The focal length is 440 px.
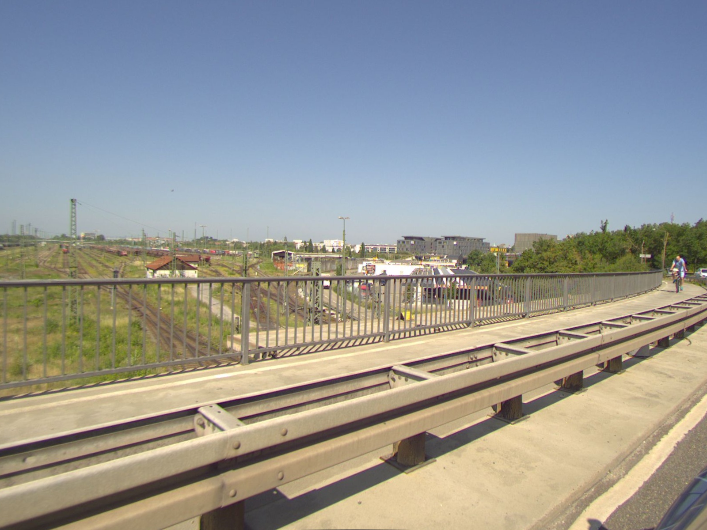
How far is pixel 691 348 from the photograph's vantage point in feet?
23.6

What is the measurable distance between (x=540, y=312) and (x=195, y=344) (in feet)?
132

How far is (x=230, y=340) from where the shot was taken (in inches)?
1802

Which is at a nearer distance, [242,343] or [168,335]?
[242,343]

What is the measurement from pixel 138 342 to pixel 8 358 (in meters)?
9.52

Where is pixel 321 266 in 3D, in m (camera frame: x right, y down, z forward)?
(-1.68, 0.05, 23.03)

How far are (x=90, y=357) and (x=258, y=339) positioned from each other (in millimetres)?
16085

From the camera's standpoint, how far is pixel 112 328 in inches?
1798

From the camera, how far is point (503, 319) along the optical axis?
9376 millimetres

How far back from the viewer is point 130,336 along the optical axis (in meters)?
44.3

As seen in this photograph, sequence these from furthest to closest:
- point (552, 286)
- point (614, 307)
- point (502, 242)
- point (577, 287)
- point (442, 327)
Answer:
1. point (502, 242)
2. point (614, 307)
3. point (577, 287)
4. point (552, 286)
5. point (442, 327)

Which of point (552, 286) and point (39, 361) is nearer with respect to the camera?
point (552, 286)

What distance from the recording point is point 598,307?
1250 centimetres

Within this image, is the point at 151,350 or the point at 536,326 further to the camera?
the point at 151,350

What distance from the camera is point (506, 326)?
8394 millimetres

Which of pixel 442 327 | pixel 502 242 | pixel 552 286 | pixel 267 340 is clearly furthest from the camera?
pixel 267 340

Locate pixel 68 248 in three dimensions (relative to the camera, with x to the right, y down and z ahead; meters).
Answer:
(-31.45, -1.79, 48.64)

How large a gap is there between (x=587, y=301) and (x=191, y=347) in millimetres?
38739

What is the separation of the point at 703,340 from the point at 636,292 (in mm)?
10205

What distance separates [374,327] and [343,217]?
31632 mm

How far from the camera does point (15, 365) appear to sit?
3190 centimetres

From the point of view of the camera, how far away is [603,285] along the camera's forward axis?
45.0 feet

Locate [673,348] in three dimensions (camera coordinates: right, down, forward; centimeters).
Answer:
(528, 131, 719)
